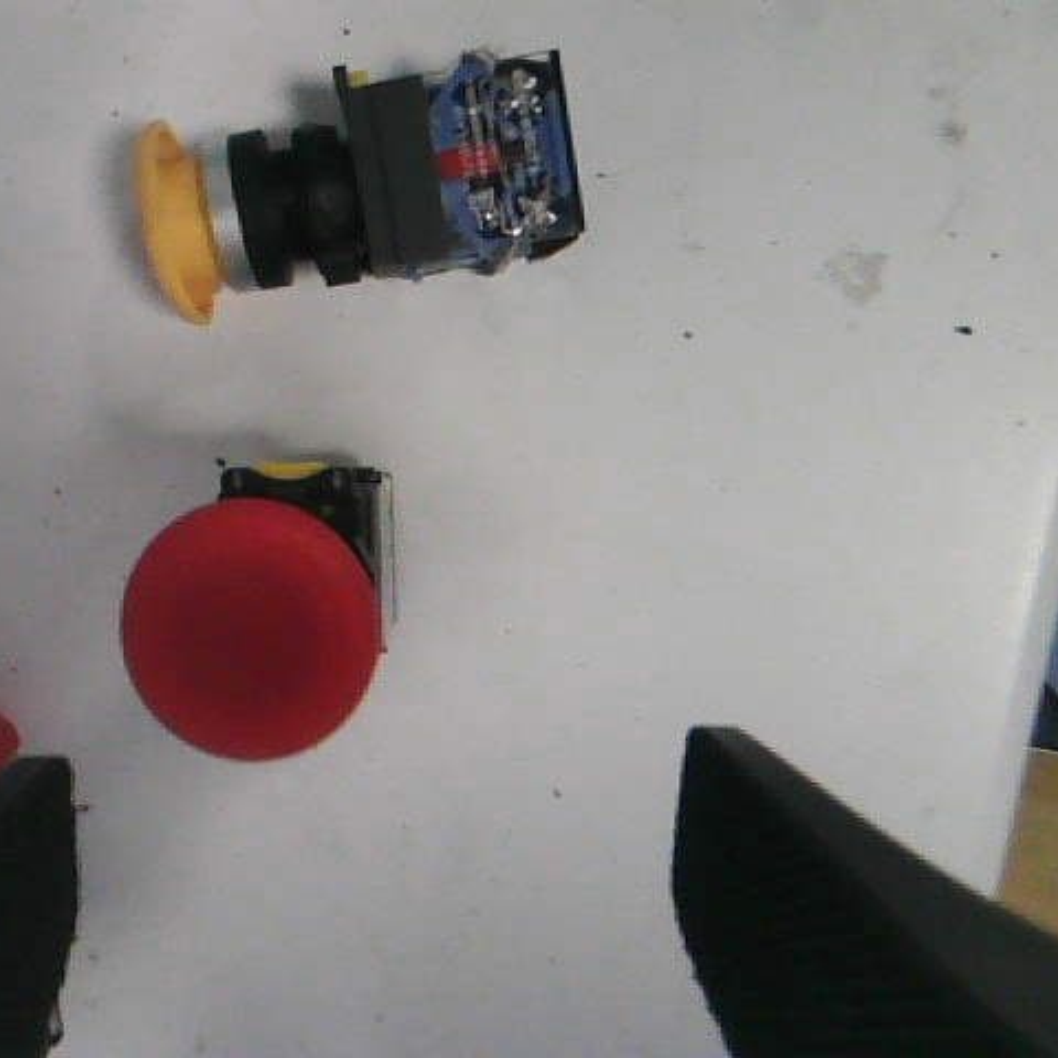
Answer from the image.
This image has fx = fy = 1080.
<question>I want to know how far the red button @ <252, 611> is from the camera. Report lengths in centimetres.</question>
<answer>15.4</answer>
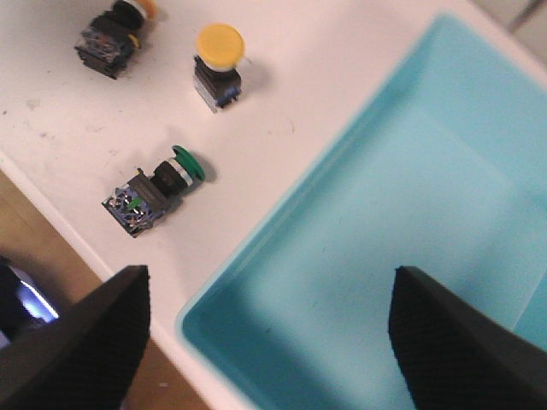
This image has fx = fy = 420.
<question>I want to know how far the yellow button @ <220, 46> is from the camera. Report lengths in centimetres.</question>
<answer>32.4</answer>
